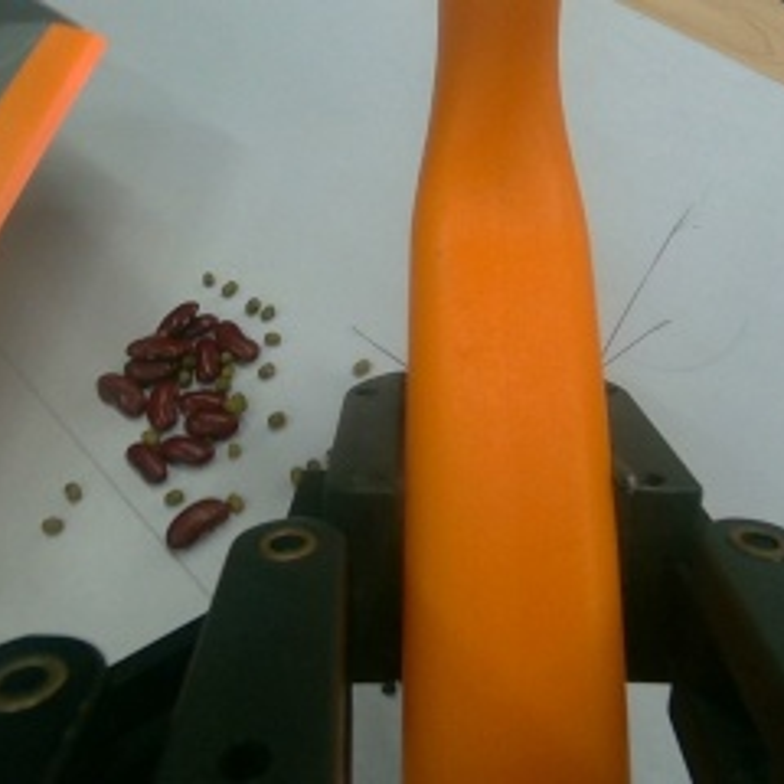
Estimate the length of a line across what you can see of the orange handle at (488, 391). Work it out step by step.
True size: about 2.2 cm
Edge pixels: (409, 391), (602, 391)
Size in the image = 602 - 409 = 193 px
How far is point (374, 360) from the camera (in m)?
0.216
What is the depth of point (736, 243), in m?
0.247
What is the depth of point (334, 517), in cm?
7.8
